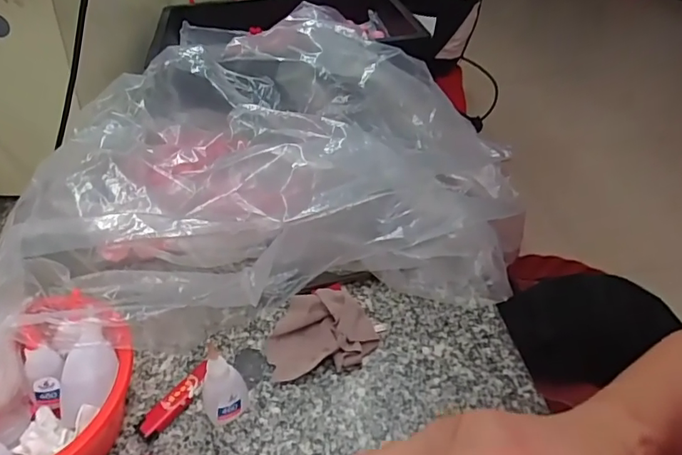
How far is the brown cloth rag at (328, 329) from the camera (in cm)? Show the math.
Opposite edges: (264, 351), (372, 321)
True size ≈ 10.0 cm
Size in the image = √((372 - 264)² + (351 - 321)²) = 112 px
Focal length ≈ 500 px
Depth = focal length × true size / size in the image = 500 × 10.0 / 112 = 44.6 cm
